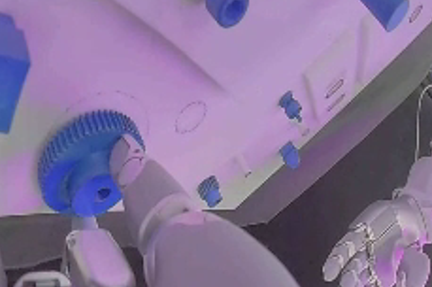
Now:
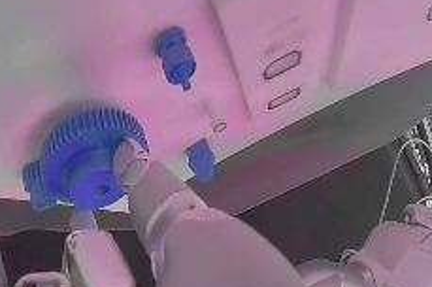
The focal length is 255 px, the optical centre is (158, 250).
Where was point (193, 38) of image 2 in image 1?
[294, 92]
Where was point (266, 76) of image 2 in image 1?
[327, 97]
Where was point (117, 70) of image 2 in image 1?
[262, 118]
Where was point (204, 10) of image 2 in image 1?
[301, 79]
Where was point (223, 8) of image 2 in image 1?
[311, 77]
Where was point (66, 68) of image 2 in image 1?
[243, 122]
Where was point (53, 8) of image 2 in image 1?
[250, 97]
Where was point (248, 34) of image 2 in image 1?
[319, 83]
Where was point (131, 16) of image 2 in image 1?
[274, 92]
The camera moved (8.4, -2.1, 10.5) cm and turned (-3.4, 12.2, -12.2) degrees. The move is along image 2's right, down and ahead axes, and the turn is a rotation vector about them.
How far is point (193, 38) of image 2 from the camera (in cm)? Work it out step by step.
Match in image 1: (294, 92)
Lens distortion: too large to triangulate
Estimated depth ~ 10.1 cm
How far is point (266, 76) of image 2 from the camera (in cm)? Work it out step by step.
Match in image 1: (327, 97)
Lens distortion: too large to triangulate
Estimated depth ~ 12.9 cm
